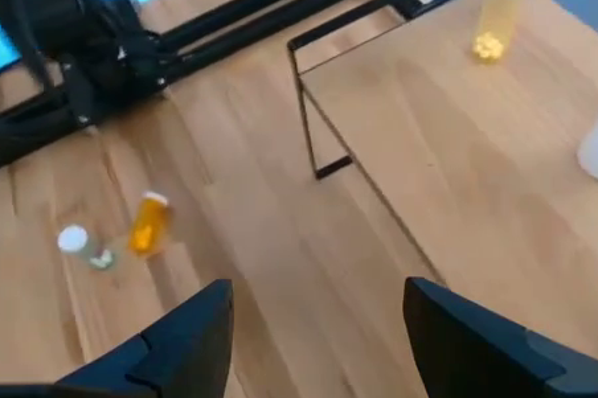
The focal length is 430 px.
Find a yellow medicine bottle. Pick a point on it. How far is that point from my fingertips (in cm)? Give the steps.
Where the fingertips would meet: pixel (326, 294), depth ~ 10.9 cm
Yellow medicine bottle: pixel (492, 21), depth ~ 28.2 cm
Forward = object depth - fingertip depth = 28.2 - 10.9 = 17.3 cm
Right of the fingertips ~ 12.8 cm
Down from the fingertips ~ -15.1 cm
Total distance = sqrt(forward**2 + right**2 + down**2) = sqrt(17.3**2 + 12.8**2 + (-15.1)**2) = 26.3 cm
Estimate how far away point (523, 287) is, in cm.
23.5
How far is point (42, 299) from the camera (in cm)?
44.8
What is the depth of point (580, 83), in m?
0.283
